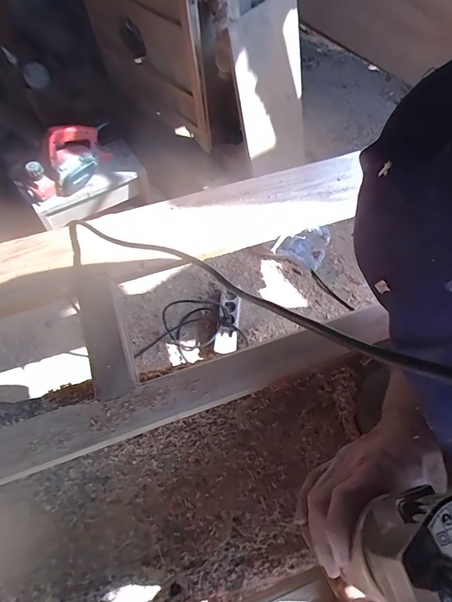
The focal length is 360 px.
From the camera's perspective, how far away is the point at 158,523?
413 millimetres

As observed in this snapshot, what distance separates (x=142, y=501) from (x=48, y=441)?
128mm

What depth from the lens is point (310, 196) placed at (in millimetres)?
573

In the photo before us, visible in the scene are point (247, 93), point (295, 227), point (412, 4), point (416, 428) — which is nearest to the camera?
point (416, 428)

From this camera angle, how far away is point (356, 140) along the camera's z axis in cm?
146.2

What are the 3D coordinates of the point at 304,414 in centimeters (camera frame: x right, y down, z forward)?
(10.1, 14.6, 46.9)

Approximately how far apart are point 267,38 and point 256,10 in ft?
0.295

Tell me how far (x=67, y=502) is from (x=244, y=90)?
3.167 feet

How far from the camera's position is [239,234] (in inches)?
21.86

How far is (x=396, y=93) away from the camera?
154.8 centimetres

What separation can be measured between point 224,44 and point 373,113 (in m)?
0.865

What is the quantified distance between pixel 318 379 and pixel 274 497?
0.501 ft

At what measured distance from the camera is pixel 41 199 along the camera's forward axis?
117.3 centimetres

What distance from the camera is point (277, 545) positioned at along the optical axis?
15.64 inches

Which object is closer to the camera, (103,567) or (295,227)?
(103,567)

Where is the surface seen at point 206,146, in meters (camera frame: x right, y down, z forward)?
(-0.061, -0.480, 1.135)

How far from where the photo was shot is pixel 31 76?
63.14 inches

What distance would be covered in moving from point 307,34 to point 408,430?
2.029m

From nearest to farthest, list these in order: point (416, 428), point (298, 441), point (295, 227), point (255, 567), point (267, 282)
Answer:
point (416, 428) < point (255, 567) < point (298, 441) < point (295, 227) < point (267, 282)

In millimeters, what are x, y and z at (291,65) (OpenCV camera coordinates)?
(185, -668, 1035)

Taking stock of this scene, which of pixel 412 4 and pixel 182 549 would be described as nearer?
pixel 182 549

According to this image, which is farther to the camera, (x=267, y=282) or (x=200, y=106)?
(x=267, y=282)

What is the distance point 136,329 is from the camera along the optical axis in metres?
1.097
